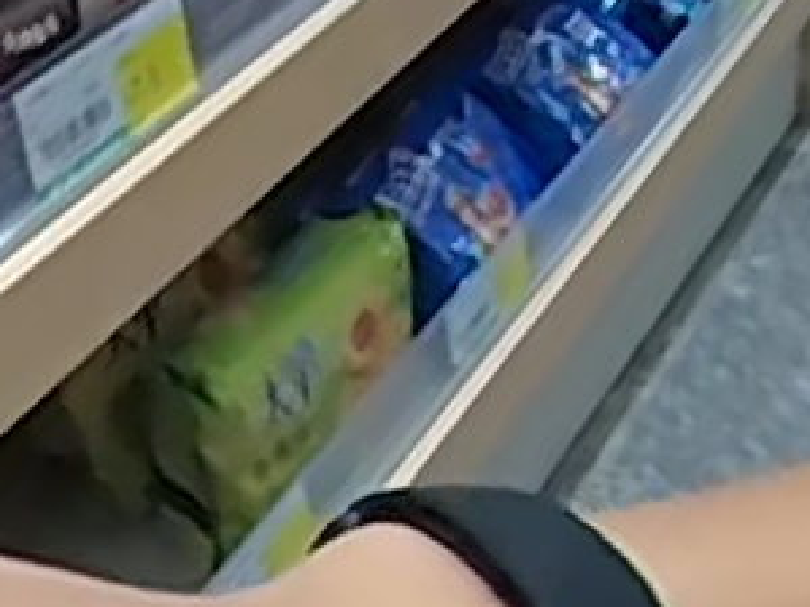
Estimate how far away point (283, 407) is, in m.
0.72
